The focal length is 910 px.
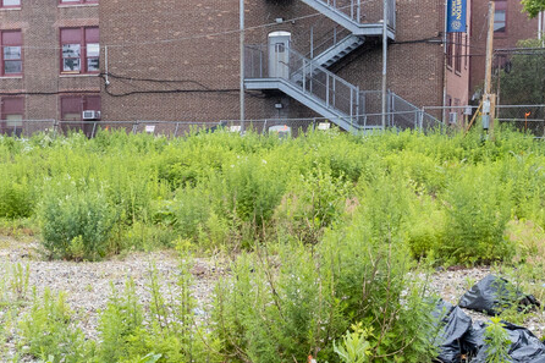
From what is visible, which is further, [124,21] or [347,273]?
[124,21]

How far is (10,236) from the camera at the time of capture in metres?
12.2

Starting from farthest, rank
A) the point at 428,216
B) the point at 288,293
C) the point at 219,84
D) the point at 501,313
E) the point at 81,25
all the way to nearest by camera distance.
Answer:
the point at 81,25 > the point at 219,84 > the point at 428,216 > the point at 501,313 > the point at 288,293

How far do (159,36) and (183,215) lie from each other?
30.8 meters

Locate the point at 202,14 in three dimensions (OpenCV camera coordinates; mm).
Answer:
(-3072, -7205, 40212)

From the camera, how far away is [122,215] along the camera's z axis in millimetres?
11324

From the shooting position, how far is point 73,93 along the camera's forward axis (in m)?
49.7

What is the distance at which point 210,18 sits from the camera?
131 feet

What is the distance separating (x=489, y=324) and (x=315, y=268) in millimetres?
1182

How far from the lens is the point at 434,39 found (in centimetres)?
3710

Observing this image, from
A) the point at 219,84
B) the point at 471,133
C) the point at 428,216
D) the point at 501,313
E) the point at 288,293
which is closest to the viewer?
the point at 288,293

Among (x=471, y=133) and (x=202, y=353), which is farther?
(x=471, y=133)

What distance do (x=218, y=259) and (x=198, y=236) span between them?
4.54ft

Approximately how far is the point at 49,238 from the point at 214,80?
98.5 ft

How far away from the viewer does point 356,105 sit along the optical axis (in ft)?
121

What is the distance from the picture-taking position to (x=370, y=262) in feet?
19.1

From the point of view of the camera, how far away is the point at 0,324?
19.6ft

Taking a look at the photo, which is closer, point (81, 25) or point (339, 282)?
point (339, 282)

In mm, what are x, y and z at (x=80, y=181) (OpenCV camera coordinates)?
(-2773, 1, 13059)

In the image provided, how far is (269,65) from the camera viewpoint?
37430mm

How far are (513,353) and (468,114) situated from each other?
1405 inches

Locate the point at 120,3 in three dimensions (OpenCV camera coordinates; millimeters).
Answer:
(-6844, -7955, 41464)

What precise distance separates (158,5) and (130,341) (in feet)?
121
